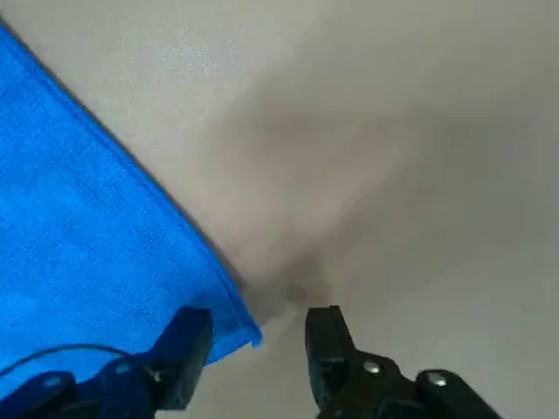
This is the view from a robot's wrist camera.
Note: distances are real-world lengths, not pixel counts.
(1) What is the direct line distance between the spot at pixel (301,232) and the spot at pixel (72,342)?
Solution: ~0.134 meters
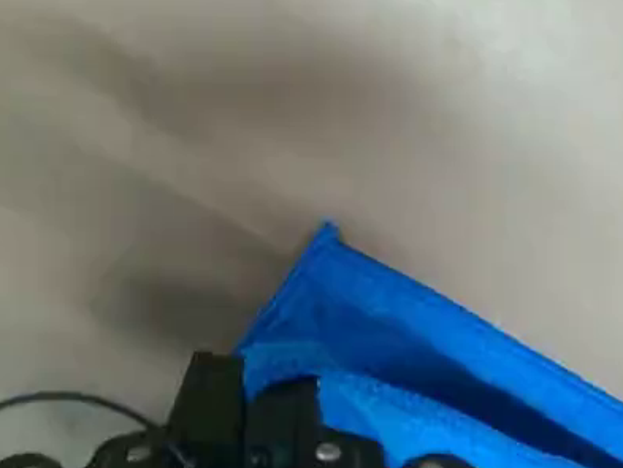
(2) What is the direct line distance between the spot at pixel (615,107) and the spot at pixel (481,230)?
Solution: ~0.061 meters
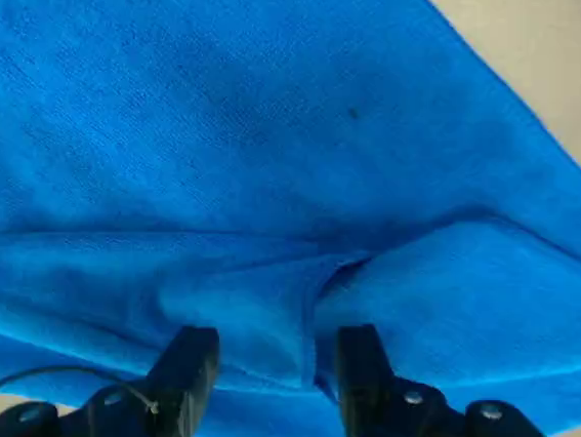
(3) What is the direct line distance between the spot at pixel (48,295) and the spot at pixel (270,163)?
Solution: ~0.153 meters
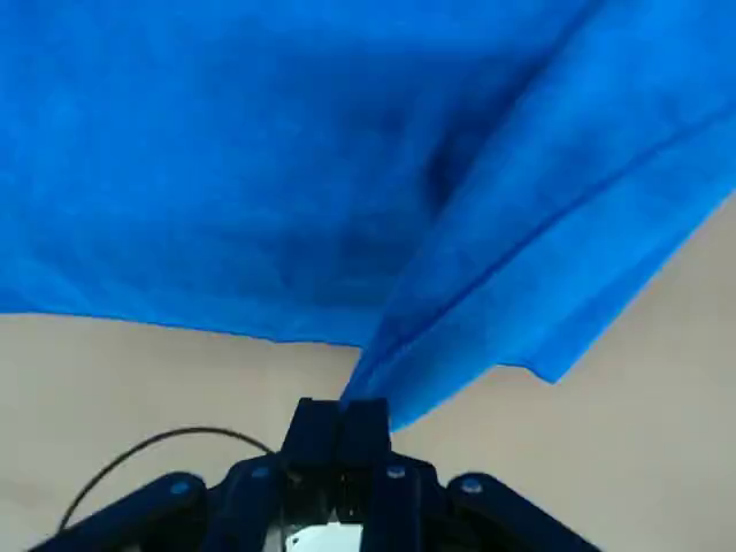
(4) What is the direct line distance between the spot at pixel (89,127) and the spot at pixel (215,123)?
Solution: ~0.072 meters
